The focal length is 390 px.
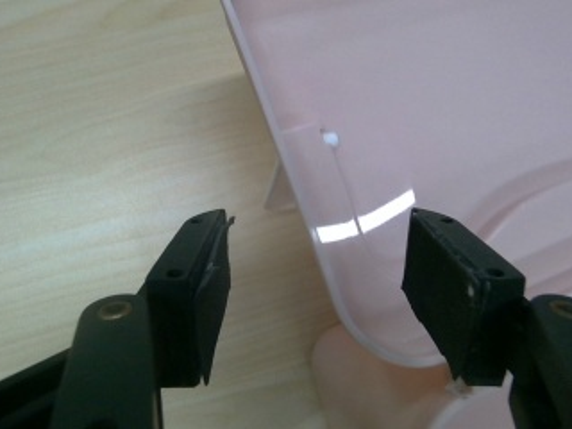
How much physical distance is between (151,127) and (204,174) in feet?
0.130

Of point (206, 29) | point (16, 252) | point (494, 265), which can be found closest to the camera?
point (494, 265)

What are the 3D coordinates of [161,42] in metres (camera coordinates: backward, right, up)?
(-0.224, -0.072, 0.100)

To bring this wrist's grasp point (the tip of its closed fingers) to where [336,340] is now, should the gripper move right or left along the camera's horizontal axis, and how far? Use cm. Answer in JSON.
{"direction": "right", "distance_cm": 2.2}

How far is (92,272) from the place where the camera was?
207mm

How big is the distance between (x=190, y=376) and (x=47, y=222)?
17.1 centimetres

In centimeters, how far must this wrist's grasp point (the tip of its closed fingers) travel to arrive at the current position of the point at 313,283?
12.5

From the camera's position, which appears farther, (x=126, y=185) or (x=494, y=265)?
(x=126, y=185)

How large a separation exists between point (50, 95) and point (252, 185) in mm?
120

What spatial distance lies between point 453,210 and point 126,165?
17.7 centimetres

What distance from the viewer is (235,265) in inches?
8.83

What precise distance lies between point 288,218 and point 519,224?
0.124 metres

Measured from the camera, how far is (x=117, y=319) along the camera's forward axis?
2.55 inches

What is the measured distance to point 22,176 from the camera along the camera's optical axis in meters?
0.202

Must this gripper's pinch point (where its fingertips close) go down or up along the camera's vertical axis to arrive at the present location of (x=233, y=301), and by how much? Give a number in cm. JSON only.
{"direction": "down", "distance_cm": 4.2}

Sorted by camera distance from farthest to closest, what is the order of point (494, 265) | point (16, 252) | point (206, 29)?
point (206, 29) → point (16, 252) → point (494, 265)

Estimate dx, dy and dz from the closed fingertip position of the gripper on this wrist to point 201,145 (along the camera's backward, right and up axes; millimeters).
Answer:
(-111, -57, 48)

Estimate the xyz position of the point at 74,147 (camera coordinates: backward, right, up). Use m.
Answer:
(-0.209, -0.116, 0.037)

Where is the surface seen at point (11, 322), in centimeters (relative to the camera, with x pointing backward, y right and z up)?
(-19.7, -14.2, -5.6)

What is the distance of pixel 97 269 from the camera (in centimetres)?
20.8

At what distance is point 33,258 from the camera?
201 millimetres

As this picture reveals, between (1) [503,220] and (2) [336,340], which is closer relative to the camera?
(1) [503,220]

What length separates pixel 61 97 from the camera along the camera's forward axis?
0.209 meters

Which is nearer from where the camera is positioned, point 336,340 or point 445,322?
point 445,322

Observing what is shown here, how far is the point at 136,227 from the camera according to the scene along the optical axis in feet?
0.701

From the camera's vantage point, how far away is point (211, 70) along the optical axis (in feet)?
0.752

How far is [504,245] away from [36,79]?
263mm
